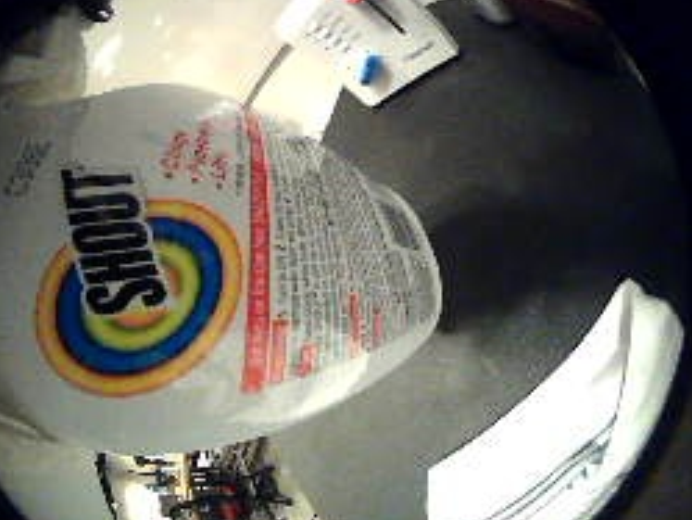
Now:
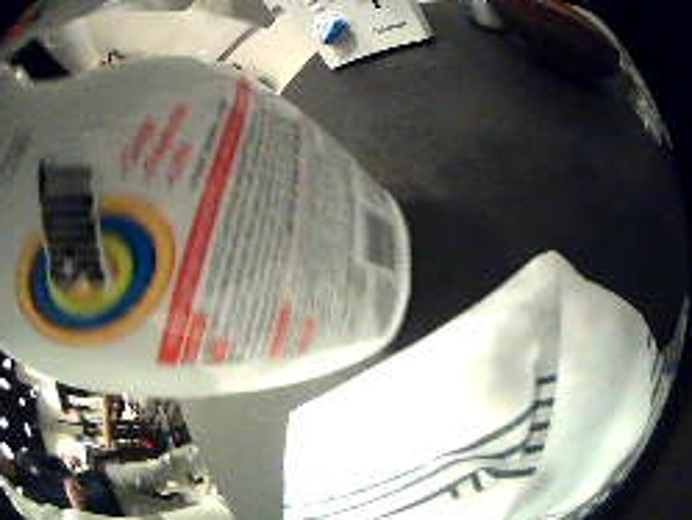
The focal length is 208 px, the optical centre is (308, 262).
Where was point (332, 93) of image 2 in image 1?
[377, 131]
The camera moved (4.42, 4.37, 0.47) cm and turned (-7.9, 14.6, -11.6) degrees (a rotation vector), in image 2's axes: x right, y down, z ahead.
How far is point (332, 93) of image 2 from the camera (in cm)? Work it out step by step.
Match in image 1: (377, 131)
Lens distortion: too large to triangulate
Estimated depth ≈ 24.0 cm
